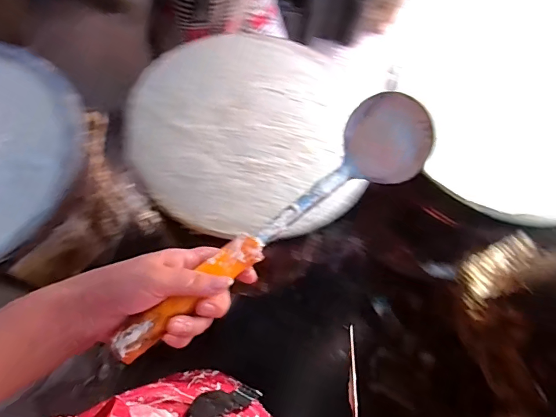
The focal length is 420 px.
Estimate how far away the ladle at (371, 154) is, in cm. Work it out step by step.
Endpoints: (129, 364), (415, 98)
Actual span: about 36.9 cm
Span in pixels = sqrt((415 - 129)^2 + (364 - 98)^2) = 391 px
Depth = focal length * actual span / span in pixels = 420 * 36.9 / 391 = 39.6 cm
